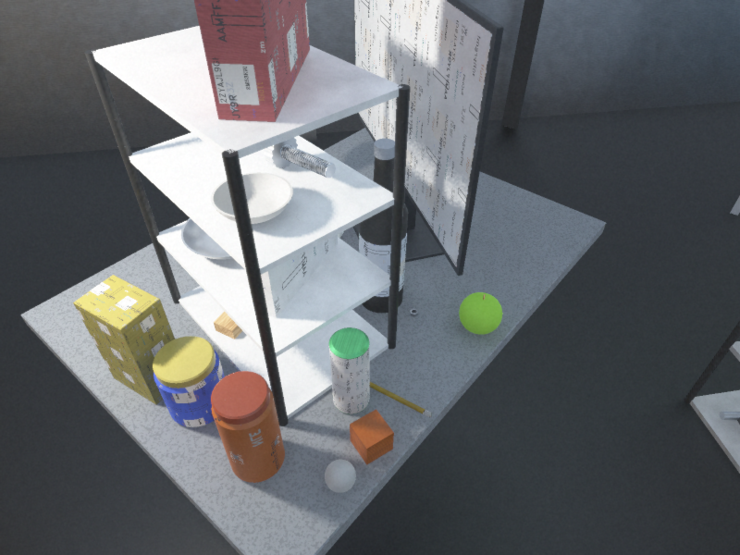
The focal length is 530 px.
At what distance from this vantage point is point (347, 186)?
673 mm

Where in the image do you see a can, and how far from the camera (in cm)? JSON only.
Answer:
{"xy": [350, 369], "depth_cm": 68.3}

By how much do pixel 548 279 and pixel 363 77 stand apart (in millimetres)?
561

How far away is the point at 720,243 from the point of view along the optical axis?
2.34 metres

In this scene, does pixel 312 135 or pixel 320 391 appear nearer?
pixel 320 391

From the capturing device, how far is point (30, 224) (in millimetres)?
2429

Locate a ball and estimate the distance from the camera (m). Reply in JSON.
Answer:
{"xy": [339, 475], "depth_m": 0.650}

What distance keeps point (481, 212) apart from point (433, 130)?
0.38 metres

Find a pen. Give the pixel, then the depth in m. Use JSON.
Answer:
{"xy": [400, 400], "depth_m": 0.768}

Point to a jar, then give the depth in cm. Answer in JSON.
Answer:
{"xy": [248, 425], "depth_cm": 59.3}

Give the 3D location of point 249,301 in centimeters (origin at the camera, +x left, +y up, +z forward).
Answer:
(16.5, -3.2, 71.7)

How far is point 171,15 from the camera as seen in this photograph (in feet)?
8.33

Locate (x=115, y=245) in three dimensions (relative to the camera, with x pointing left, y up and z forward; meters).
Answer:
(1.122, 0.141, 2.317)

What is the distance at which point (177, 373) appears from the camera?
0.68m

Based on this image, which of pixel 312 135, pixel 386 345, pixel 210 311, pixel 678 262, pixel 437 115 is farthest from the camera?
pixel 678 262

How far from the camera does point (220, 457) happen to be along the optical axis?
0.71 m

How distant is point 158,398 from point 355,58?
2.547 ft

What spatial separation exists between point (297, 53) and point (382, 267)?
361 millimetres

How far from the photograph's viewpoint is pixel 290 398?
30.22 inches

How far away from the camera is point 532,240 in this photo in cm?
105.4

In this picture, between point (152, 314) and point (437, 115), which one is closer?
point (152, 314)
